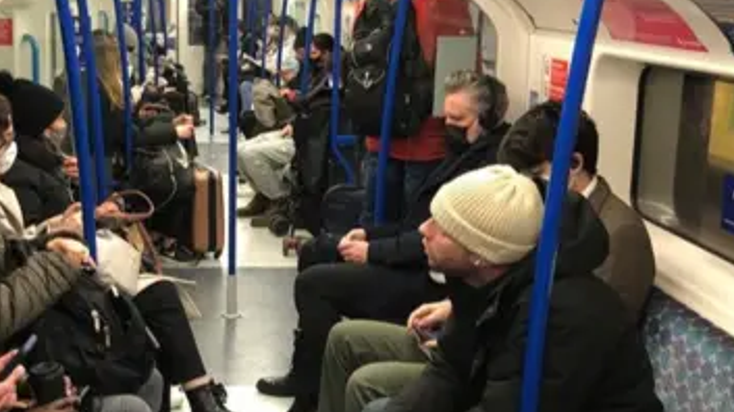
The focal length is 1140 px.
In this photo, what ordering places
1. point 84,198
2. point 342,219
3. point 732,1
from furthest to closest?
point 342,219 → point 84,198 → point 732,1

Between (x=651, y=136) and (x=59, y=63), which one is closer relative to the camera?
(x=651, y=136)

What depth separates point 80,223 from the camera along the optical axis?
14.3ft

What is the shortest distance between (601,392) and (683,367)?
54cm

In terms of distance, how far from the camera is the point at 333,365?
3881mm

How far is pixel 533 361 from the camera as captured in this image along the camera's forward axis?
2556 millimetres

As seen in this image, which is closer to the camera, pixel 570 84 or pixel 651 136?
pixel 570 84

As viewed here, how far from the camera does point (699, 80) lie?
397cm

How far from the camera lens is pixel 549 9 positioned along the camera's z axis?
463 cm

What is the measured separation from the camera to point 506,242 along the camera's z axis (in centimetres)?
285

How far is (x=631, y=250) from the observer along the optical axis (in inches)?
139

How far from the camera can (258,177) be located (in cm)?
865

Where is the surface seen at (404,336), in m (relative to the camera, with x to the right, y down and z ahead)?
(0.13, 0.44, 3.90)

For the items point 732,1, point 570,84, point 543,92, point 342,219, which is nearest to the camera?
point 570,84

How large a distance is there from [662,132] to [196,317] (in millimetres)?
2868

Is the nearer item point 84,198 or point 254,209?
point 84,198

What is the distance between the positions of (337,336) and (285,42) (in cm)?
945

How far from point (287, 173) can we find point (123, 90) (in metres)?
1.65

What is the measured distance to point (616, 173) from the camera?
437 centimetres

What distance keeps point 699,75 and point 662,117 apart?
0.27 m

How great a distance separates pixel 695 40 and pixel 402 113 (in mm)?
2201

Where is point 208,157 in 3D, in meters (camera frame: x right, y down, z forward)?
(-1.63, -0.50, 11.65)

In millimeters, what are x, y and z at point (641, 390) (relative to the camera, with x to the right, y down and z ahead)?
(666, 450, 2836)
